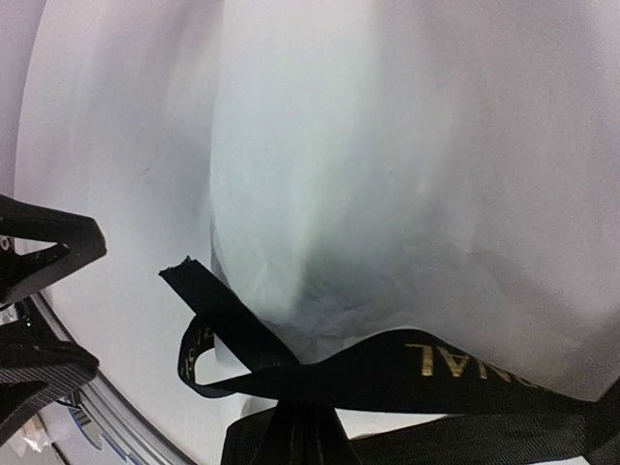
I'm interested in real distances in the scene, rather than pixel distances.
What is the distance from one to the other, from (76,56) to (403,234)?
0.314 m

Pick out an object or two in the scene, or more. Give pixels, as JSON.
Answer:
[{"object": "ribbon", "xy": [435, 373]}]

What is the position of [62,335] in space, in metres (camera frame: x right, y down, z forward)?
(-0.275, 0.117, 0.302)

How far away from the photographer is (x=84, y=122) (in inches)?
8.79

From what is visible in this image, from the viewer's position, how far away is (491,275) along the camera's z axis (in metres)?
0.105

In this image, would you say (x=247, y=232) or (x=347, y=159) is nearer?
(x=347, y=159)

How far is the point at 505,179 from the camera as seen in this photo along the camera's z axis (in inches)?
3.90

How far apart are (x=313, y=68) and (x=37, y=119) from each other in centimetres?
35.9

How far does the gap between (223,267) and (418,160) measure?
0.347 feet

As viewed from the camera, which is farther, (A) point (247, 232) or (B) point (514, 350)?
(A) point (247, 232)

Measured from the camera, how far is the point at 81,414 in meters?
0.307

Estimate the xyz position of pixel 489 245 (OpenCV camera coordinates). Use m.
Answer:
(0.065, 0.004, 0.105)

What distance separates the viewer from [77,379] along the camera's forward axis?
2.97 inches

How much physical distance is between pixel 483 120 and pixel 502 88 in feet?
0.046

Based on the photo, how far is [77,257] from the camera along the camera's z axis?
0.108 metres

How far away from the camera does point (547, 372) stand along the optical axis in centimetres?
9.7

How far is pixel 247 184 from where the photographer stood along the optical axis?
150 mm

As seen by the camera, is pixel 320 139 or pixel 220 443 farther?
pixel 220 443
